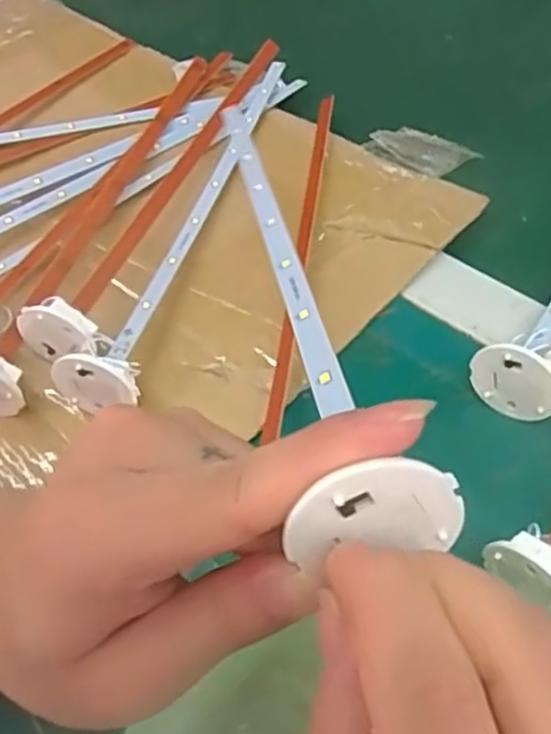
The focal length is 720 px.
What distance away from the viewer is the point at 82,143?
1.512ft

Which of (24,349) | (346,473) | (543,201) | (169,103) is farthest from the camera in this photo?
(169,103)

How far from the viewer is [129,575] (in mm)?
161

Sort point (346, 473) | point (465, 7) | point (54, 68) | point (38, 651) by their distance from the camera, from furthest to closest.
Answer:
1. point (465, 7)
2. point (54, 68)
3. point (38, 651)
4. point (346, 473)

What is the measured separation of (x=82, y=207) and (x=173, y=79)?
5.36 inches

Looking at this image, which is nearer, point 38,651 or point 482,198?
point 38,651

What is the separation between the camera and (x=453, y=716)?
0.114 m

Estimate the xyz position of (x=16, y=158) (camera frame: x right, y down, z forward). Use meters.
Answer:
(-0.164, -0.134, 0.460)

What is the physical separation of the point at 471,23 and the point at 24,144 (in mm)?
424

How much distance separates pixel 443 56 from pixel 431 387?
0.456 m

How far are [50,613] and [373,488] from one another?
7.9 centimetres

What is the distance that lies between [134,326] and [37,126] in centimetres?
20.4

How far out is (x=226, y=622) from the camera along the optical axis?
172 millimetres

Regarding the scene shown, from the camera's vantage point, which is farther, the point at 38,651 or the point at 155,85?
the point at 155,85

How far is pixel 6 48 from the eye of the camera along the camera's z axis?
21.62 inches

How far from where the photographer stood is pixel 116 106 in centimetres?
48.0

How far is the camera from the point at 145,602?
183 mm

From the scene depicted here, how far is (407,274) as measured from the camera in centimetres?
36.3

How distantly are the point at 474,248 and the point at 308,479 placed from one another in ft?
0.859

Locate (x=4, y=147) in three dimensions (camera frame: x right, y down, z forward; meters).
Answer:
(-0.173, -0.142, 0.464)

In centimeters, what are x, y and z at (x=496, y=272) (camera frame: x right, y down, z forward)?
(11.6, -5.0, 36.5)

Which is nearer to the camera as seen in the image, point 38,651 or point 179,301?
point 38,651

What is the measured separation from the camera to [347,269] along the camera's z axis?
37.1cm
